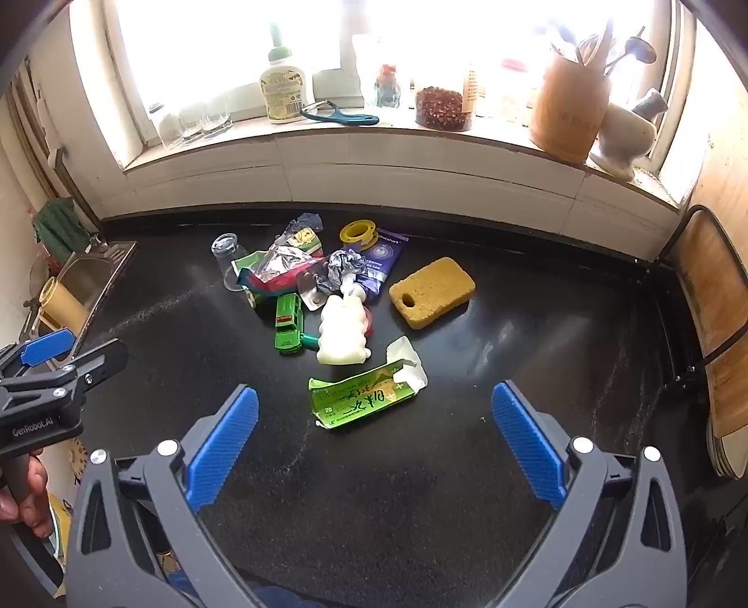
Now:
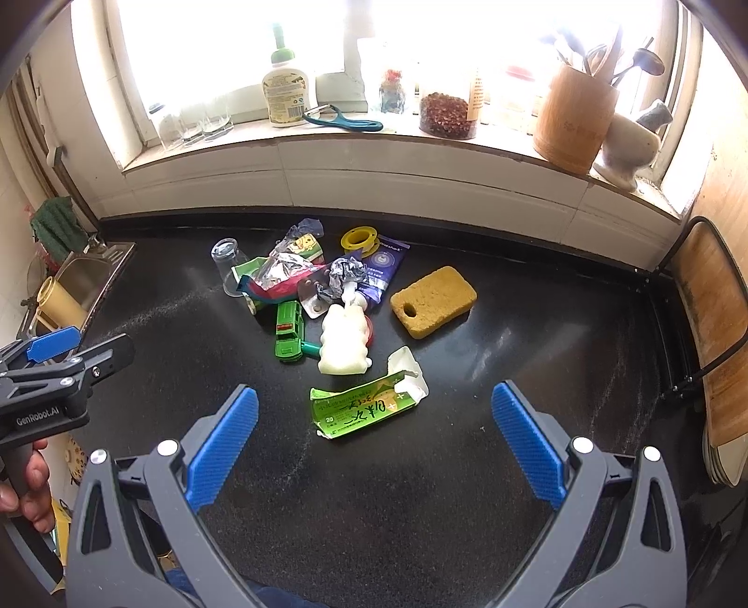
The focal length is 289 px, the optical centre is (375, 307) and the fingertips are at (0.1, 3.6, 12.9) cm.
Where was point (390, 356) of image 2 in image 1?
[389, 346]
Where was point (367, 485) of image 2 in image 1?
[367, 477]
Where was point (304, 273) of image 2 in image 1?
[303, 265]
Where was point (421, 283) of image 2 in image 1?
[420, 274]
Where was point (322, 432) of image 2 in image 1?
[321, 422]
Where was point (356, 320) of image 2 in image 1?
[354, 311]
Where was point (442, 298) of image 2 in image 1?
[440, 288]
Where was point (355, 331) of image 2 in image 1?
[354, 322]
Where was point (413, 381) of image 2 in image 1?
[412, 371]
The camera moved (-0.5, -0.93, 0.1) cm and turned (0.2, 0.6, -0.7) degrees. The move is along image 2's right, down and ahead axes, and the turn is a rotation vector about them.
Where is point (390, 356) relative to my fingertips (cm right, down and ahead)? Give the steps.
Match in image 1: (389, 346)
Lens distortion: small
With the camera's turn undone = (389, 346) rotated by (-0.2, -0.6, 0.7) degrees = (385, 347)
Disparity in y = 347 - 356 = -9 px, too small to triangulate
Estimated depth ≈ 32.5 cm
Right of the camera = (x - centre x) · depth / focal length = (390 - 375) · 32.5 / 289 = 1.7 cm
Down from the camera = (y - centre y) · depth / focal length = (356 - 307) · 32.5 / 289 = 5.5 cm
From the fingertips = (right, down, depth) - fingertips = (1.7, 5.5, 32.5) - (0.1, 3.6, 12.9) = (1.6, 1.9, 19.6) cm
Between the fingers? no
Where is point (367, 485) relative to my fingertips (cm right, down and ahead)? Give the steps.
Match in image 1: (367, 477)
Lens distortion: too large to triangulate
Estimated depth ≈ 26.2 cm
Right of the camera ≈ -0.9 cm
Down from the camera ≈ 18.7 cm
From the fingertips = (right, down, depth) - fingertips = (-0.9, 18.7, 26.2) - (0.1, 3.6, 12.9) = (-1.0, 15.1, 13.3) cm
Between the fingers? no
